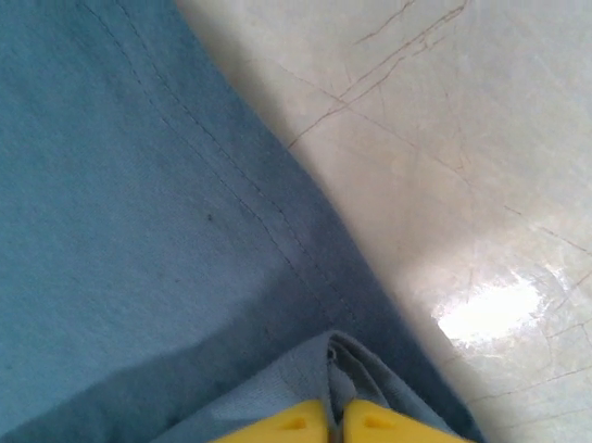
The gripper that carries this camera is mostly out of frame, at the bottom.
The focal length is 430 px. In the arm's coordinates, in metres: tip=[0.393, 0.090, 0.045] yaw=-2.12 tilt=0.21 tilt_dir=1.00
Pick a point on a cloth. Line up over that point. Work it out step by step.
Cloth: at (165, 252)
Going straight down, the gripper lands at: (352, 356)
Offset right in the picture ≈ -0.055 m
Offset up in the picture ≈ 0.021 m
Picture right, in the arm's axes = (cos(yaw), sin(yaw)) = (cos(-2.12), sin(-2.12)) = (-0.522, -0.853)
Picture up, in the arm's axes = (-sin(yaw), cos(yaw)) = (0.853, -0.522)
Move = offset right × picture right + offset up × picture up = -0.055 × (-0.522, -0.853) + 0.021 × (0.853, -0.522) = (0.047, 0.036) m
Target = tip + move = (0.393, 0.090) + (0.047, 0.036) = (0.440, 0.126) m
Length of the move = √(0.047² + 0.036²) = 0.059 m
Lined up before the move (within 0.02 m)? 0.059 ≥ 0.02, so no
